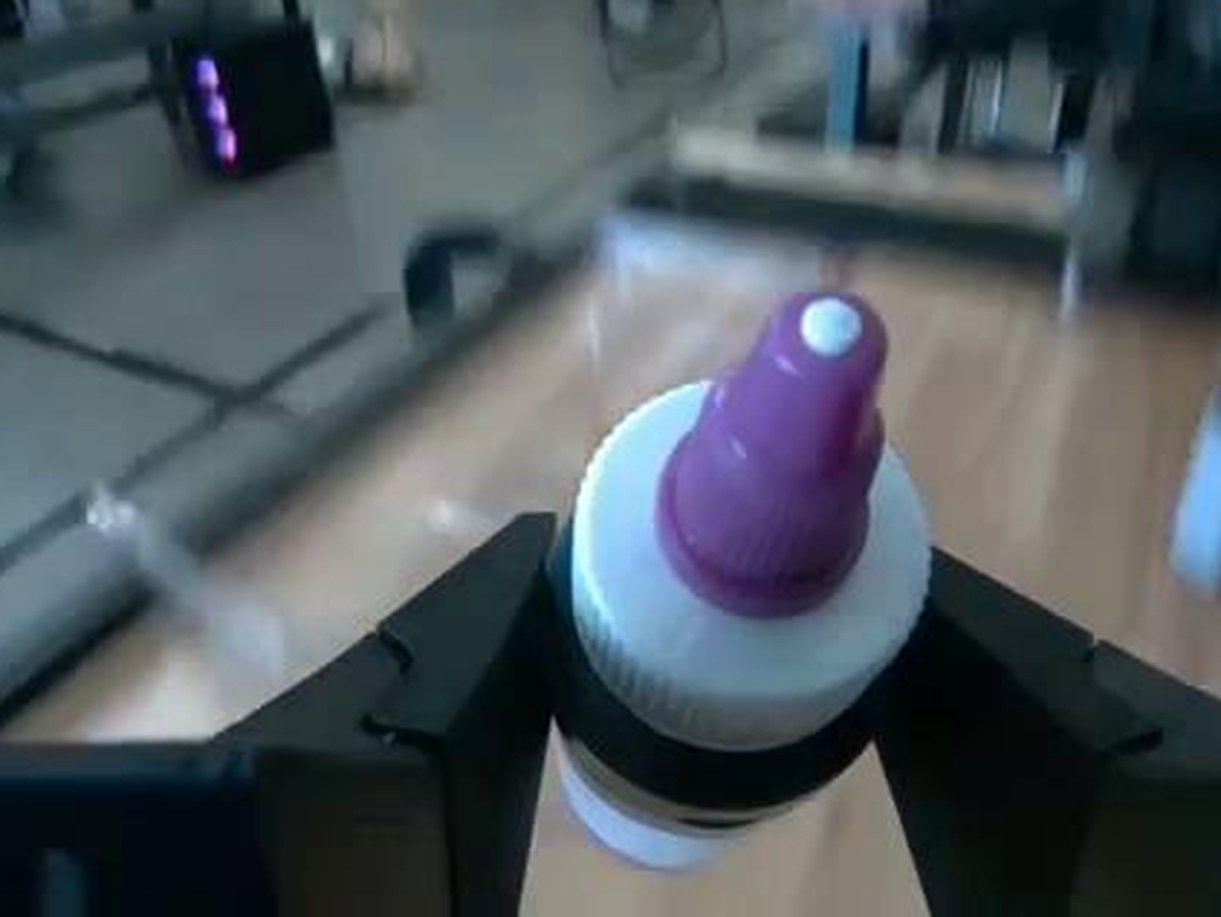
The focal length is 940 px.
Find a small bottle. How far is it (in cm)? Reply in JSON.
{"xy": [739, 571], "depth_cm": 7.0}
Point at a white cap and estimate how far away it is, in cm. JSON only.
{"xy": [632, 611], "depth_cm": 7.5}
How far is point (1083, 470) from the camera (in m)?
0.450
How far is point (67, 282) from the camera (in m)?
2.782
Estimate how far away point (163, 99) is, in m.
3.769
